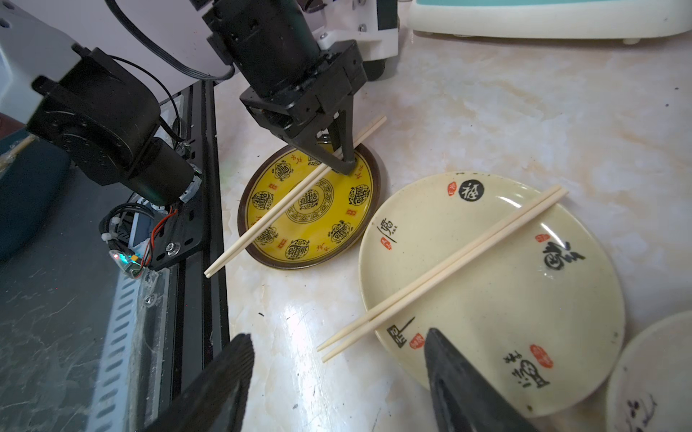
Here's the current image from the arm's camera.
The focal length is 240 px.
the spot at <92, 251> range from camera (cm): 32.0
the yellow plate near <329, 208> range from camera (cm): 24.2
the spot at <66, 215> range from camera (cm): 38.2
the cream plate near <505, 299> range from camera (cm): 16.2
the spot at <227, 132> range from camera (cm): 38.1
